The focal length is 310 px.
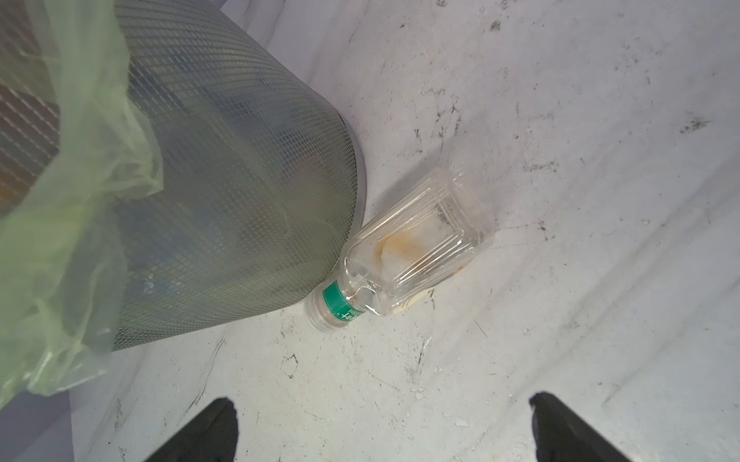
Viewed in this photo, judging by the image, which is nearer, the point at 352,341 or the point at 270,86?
the point at 270,86

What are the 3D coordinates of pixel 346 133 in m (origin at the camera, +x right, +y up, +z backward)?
(-0.021, 0.084, -0.285)

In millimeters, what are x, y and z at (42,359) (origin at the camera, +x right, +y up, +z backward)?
(-104, -39, -103)

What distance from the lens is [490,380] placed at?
0.734 ft

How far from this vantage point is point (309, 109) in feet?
0.810

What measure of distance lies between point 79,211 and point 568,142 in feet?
0.837

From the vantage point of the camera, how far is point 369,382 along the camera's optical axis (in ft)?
0.899

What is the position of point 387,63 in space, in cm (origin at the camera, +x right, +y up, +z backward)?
(1.7, 14.6, -29.0)

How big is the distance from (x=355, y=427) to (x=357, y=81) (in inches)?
11.91

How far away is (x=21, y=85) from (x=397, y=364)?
0.836ft

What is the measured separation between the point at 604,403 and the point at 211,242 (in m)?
0.250

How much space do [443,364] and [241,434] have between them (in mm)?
255

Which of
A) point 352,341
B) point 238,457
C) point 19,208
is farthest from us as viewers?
point 238,457

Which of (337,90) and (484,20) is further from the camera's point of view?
(337,90)

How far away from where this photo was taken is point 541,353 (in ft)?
0.685

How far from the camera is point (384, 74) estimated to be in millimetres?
290

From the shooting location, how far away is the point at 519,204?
22.3cm

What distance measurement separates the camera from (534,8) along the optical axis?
0.228m

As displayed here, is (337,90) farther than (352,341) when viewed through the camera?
Yes

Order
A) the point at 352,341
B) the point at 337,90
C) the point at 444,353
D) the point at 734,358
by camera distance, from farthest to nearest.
the point at 337,90, the point at 352,341, the point at 444,353, the point at 734,358

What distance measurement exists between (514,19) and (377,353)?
275 mm

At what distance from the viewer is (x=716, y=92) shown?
174 mm

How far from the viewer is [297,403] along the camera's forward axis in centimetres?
31.2
